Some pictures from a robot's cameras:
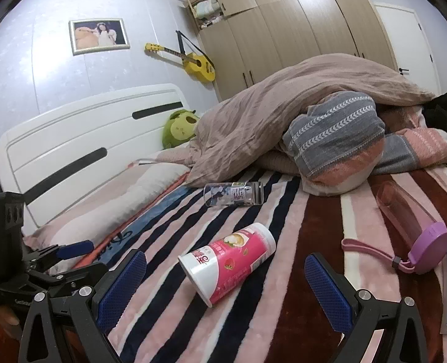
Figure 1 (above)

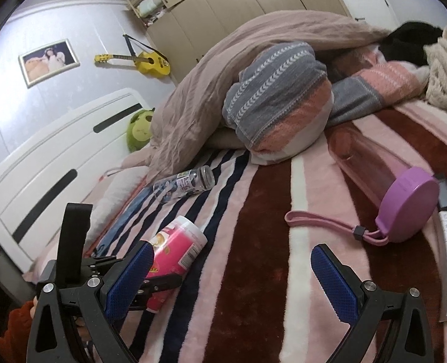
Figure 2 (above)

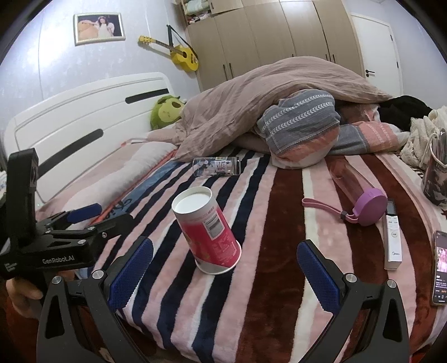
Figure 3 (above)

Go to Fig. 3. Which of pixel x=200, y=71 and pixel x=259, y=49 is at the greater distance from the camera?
Pixel x=200, y=71
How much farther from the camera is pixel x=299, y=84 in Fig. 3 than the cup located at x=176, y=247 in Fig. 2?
226 mm
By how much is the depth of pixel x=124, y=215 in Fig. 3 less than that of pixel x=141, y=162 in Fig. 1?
769 mm
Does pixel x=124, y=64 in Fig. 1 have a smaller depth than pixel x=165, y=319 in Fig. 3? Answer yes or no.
No
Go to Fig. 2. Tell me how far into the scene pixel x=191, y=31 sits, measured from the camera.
1549 mm
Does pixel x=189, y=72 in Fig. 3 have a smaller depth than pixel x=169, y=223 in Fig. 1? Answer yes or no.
No
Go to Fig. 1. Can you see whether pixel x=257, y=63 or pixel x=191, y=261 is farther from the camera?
Pixel x=257, y=63
